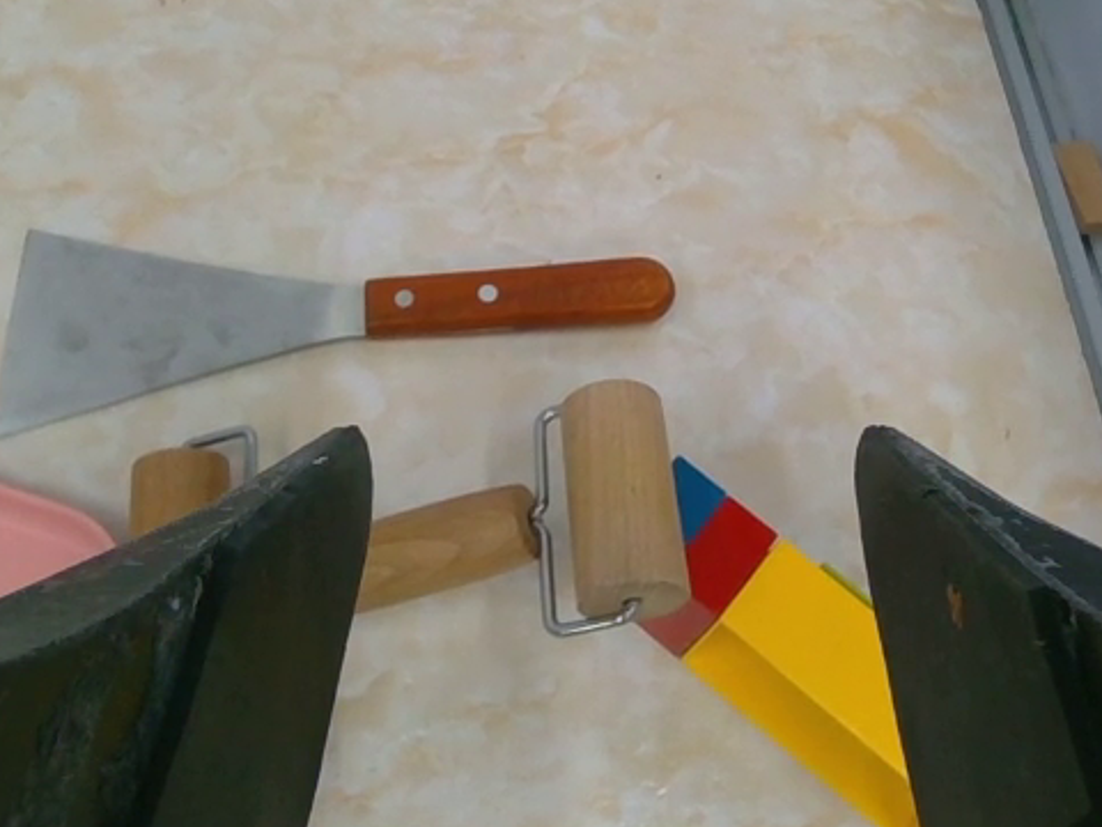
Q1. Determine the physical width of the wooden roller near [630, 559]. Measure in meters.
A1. 0.028 m

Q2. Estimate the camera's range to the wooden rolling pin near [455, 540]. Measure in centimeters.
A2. 27.4 cm

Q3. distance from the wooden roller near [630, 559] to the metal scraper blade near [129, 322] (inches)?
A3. 8.7 in

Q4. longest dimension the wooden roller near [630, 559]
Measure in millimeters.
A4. 60 mm

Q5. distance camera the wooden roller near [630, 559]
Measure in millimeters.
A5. 250 mm

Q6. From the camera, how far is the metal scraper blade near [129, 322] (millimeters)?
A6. 360 mm

